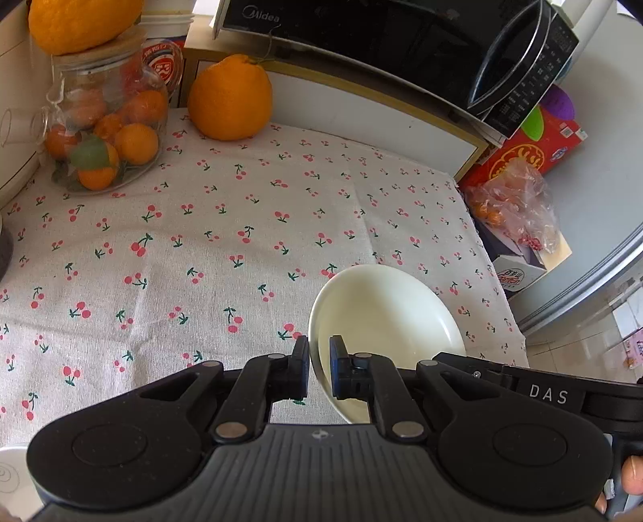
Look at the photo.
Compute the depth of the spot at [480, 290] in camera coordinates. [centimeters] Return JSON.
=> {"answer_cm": 31.5}
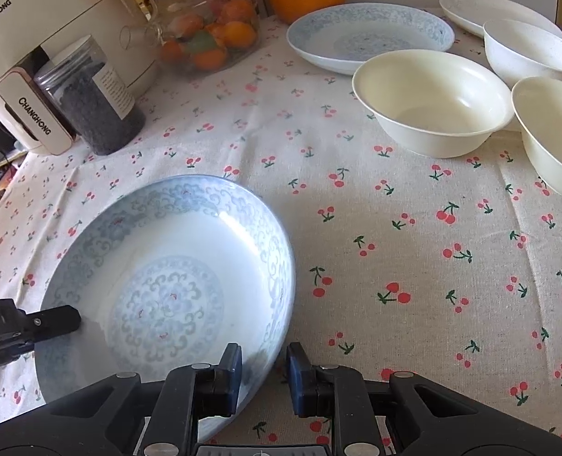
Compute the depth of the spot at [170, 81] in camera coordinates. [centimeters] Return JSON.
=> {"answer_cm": 38.1}
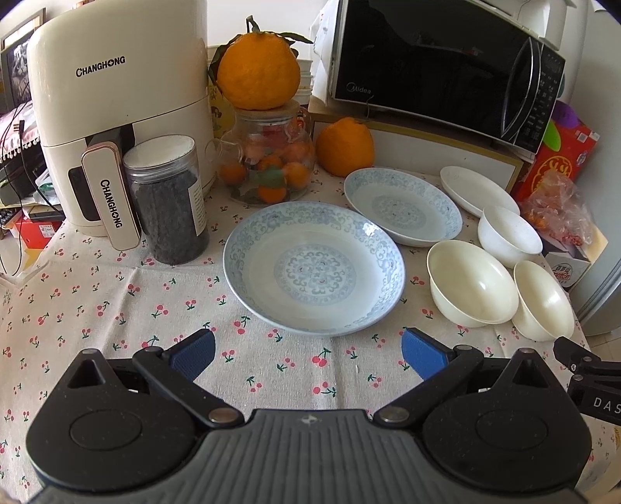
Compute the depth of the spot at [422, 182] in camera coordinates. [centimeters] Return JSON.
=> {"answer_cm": 42.7}
